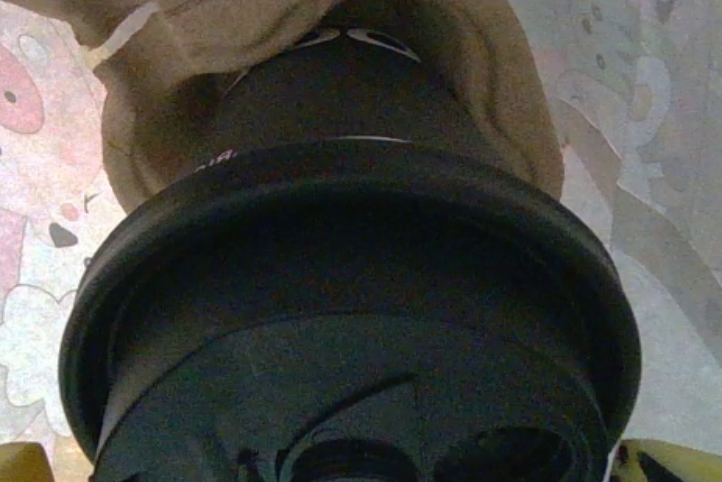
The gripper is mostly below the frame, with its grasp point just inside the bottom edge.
Q1. From the hand camera, give the takeout coffee @ column 351, row 381's vertical offset from the gripper centerline.
A1. Up: 0.028 m.

Q2. So how far away from us is the takeout coffee @ column 351, row 381 in this picture?
A2. 0.069 m.

